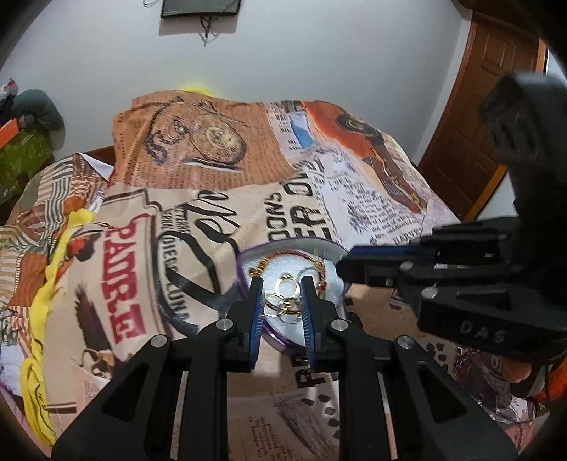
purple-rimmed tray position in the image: (242, 264)
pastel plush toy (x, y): not found
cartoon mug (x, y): no cartoon mug in view
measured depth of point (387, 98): 133.8 cm
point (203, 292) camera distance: 16.6 cm
